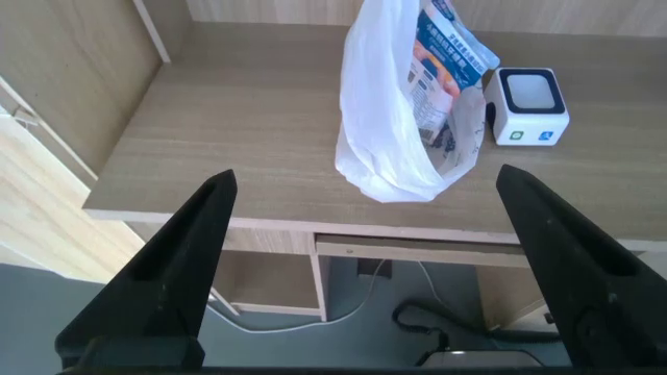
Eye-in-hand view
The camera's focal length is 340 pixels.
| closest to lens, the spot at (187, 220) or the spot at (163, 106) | The spot at (187, 220). |
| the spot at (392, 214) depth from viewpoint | 18 in. |
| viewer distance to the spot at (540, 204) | 4 in. |
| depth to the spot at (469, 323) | 40 in. |
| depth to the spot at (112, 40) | 20 in. |
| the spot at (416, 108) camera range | 19 in. |
